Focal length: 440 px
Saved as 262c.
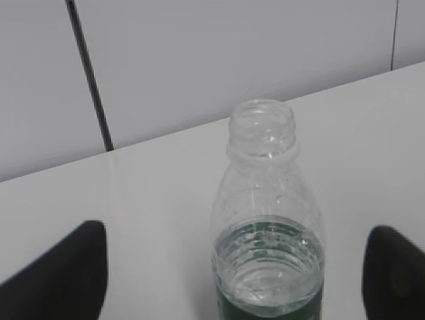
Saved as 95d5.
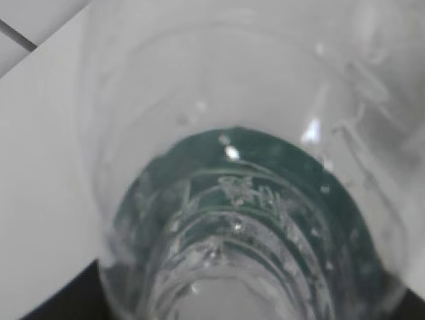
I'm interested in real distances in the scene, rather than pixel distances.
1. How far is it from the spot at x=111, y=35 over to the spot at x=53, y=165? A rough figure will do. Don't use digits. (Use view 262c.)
Sixteen centimetres
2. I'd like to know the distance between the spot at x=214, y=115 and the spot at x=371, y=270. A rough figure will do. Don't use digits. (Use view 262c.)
Forty-three centimetres
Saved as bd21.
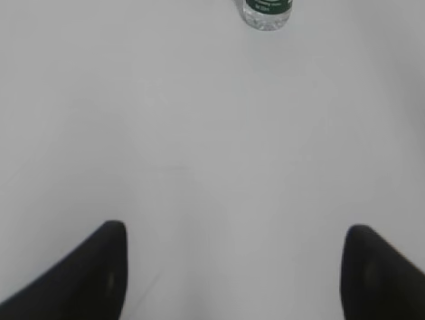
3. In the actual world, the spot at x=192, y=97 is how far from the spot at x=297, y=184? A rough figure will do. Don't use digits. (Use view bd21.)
Fourteen centimetres
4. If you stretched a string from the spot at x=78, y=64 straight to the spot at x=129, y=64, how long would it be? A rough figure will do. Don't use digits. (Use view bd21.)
Five centimetres
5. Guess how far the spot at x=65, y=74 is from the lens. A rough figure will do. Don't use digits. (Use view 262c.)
Forty-four centimetres
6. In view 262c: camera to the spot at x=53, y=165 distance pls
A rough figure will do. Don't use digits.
Forty-nine centimetres
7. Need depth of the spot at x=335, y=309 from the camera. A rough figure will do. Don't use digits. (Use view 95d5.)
Eleven centimetres
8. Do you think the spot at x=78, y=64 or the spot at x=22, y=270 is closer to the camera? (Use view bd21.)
The spot at x=22, y=270
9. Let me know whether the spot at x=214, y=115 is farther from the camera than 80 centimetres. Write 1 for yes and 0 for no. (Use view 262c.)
0
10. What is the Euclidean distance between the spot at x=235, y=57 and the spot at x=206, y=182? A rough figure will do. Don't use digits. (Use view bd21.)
Seventeen centimetres
